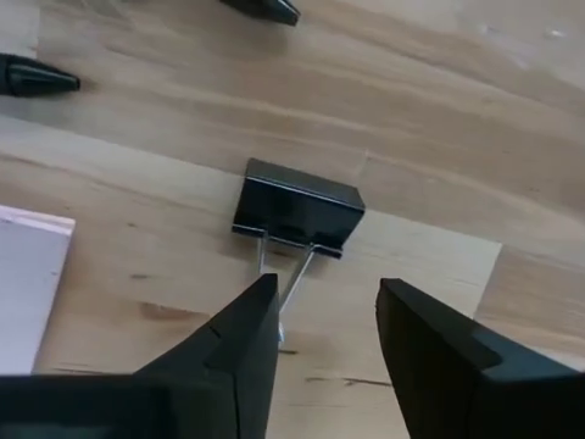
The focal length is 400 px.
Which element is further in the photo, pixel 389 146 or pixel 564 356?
pixel 564 356

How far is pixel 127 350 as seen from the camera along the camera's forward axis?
4.77 inches

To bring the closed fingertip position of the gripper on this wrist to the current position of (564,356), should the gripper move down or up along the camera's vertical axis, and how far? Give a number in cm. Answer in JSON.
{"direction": "down", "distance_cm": 2.9}

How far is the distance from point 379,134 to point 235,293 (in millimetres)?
63

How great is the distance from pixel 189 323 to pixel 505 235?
0.102m

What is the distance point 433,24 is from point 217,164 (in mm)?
71

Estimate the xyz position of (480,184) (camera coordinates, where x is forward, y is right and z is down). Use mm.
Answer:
(119, 57, -11)

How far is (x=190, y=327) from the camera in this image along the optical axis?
0.121 metres

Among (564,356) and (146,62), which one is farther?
(564,356)

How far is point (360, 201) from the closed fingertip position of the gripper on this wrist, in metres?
0.025

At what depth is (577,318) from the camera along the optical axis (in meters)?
0.133

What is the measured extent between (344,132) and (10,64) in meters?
0.085

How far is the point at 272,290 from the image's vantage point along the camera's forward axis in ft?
0.306

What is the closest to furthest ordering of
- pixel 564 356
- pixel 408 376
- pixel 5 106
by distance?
pixel 408 376, pixel 5 106, pixel 564 356

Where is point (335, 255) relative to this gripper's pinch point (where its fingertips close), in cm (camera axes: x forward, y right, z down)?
(0.6, 0.1, -0.8)

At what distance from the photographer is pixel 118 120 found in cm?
10.6

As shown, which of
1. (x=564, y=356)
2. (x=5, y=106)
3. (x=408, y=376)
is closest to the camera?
(x=408, y=376)

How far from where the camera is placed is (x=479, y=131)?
4.54 inches

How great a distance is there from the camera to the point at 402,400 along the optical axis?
86 millimetres

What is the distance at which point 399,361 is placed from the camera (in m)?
0.086

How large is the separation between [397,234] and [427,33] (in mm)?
57

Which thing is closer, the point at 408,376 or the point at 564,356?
the point at 408,376

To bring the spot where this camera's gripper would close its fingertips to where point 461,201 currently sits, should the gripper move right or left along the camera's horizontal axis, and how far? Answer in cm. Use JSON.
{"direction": "right", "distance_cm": 4.0}

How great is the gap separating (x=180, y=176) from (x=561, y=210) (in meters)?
0.117

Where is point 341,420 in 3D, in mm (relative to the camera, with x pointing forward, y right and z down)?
(134, 17, 68)

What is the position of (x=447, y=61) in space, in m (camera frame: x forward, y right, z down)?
(0.110, 0.044, -0.044)

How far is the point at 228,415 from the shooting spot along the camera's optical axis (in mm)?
54
